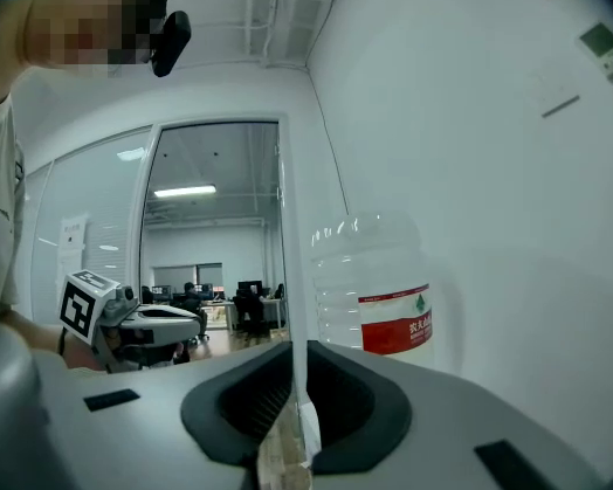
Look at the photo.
Q: Camera distance of the spot at x=448, y=170?
A: Approximately 13.6in.
Q: Give me the range from the camera to the spot at x=198, y=233.
A: About 167.5in from the camera.
Q: depth from camera for the spot at x=314, y=166
A: 42.5in from the camera.
Q: Range to the spot at x=309, y=172?
A: Roughly 41.9in from the viewpoint.
Q: How far does the camera sit from the spot at x=421, y=173?
A: 16.7in from the camera.
Q: Which one is farther, camera-wise: the spot at x=366, y=284 or the spot at x=344, y=94?
A: The spot at x=344, y=94 is further.
Q: How far is the spot at x=366, y=284 away from the spot at x=309, y=172?
A: Straight line: 37.3in.
